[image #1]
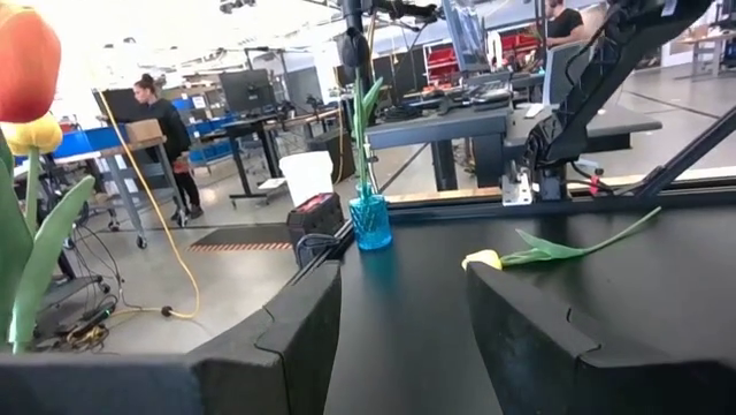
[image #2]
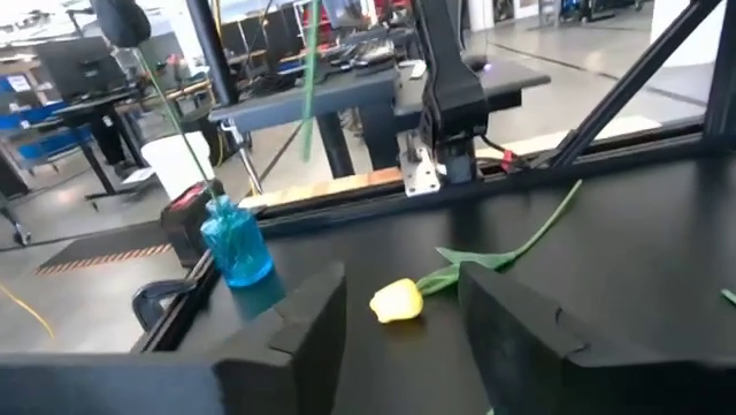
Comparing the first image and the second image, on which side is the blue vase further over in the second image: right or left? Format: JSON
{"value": "left"}
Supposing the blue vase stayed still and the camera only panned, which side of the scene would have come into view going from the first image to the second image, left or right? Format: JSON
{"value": "right"}
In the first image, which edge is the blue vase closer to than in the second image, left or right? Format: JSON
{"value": "right"}
